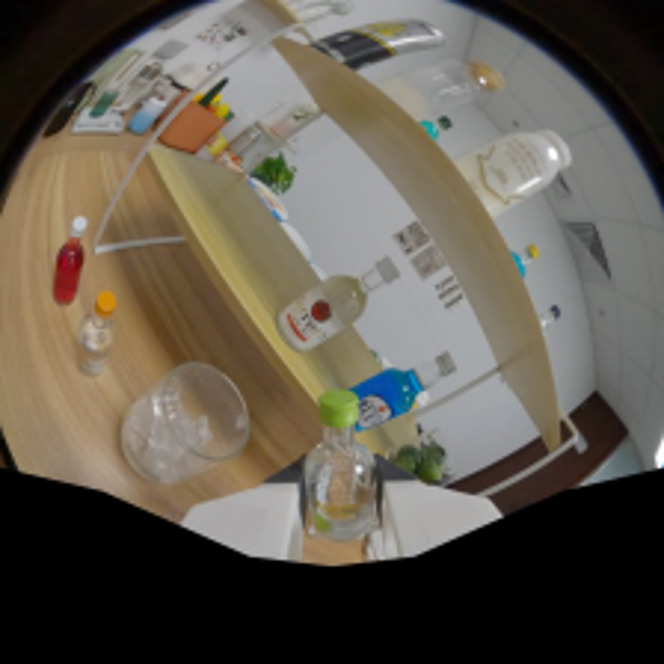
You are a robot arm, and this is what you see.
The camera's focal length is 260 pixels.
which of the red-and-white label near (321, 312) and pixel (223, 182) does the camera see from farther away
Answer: Pixel (223, 182), it's more distant.
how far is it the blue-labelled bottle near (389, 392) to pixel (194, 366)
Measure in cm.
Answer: It's about 14.0 cm.
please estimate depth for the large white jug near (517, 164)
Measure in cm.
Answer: Looks like 11.2 cm.
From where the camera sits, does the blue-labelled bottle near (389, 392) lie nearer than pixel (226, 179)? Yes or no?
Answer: yes
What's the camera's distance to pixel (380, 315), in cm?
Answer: Looks like 201.7 cm.
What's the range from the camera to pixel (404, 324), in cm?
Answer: I'd estimate 200.1 cm.
